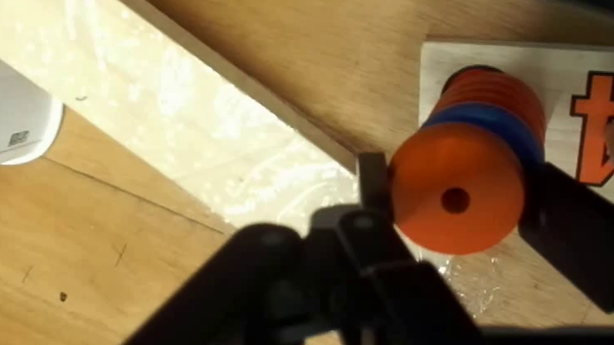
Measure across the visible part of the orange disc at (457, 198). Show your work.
Physical size ≈ 3.5 cm
Endpoints: (457, 123), (457, 254)
Size in the image = 254 - 123 = 131 px
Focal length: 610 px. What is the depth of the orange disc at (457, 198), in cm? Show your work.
Depth = focal length · physical size / size in the image = 610 · 3.5 / 131 = 16.3 cm
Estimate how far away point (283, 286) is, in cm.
11.2
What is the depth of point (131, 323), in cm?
31.1
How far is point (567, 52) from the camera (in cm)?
20.3
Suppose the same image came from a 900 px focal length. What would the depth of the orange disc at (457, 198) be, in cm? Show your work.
Depth = focal length · physical size / size in the image = 900 · 3.5 / 131 = 24.0 cm
